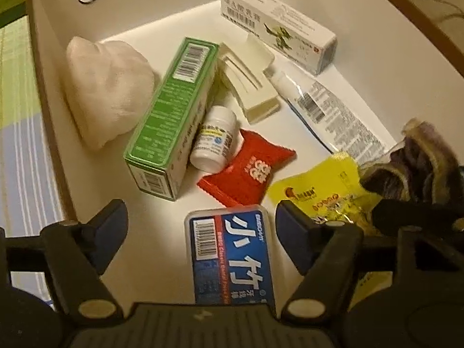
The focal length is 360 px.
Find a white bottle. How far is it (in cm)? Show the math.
Pixel: (214, 141)
Edge pixels: (204, 171), (226, 108)
Size in the image = √((226 - 204)² + (171 - 108)²) = 67 px
Actual size ≈ 5.2 cm
Distance from the camera = focal length × actual size / size in the image = 360 × 5.2 / 67 = 27.9 cm
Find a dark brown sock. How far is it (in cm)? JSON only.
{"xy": [422, 171], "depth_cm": 13.8}
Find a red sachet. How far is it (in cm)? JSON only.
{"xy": [244, 171], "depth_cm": 25.6}
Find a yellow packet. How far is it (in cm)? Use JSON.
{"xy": [322, 194], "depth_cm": 25.5}
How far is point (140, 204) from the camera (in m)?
0.264
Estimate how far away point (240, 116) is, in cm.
30.4
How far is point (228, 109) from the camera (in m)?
0.282
